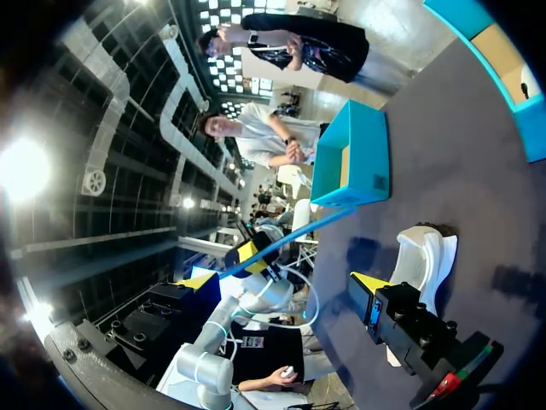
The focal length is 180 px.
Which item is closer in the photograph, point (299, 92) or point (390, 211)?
point (390, 211)

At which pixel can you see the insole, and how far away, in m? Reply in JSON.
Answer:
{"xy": [415, 266], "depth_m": 0.248}

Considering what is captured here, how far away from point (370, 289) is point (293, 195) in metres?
3.203

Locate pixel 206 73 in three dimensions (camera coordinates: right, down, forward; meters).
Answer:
(-3.014, -5.177, 4.882)

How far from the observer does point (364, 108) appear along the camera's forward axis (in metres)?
0.463

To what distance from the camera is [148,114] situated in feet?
10.464

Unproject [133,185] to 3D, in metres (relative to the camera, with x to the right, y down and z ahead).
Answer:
(-4.050, -0.647, 3.496)

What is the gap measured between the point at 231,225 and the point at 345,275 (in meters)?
7.059

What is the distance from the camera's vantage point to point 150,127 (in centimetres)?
352.6

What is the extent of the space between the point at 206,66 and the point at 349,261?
7363mm

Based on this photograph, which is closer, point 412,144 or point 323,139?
point 412,144

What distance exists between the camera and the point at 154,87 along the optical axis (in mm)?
2959

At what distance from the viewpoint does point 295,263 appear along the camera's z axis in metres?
2.853

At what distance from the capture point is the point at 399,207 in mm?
399

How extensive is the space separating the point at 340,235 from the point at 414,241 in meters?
0.518

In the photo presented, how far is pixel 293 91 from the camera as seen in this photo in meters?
5.943

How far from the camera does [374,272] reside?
45.6 cm

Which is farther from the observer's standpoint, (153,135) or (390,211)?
(153,135)
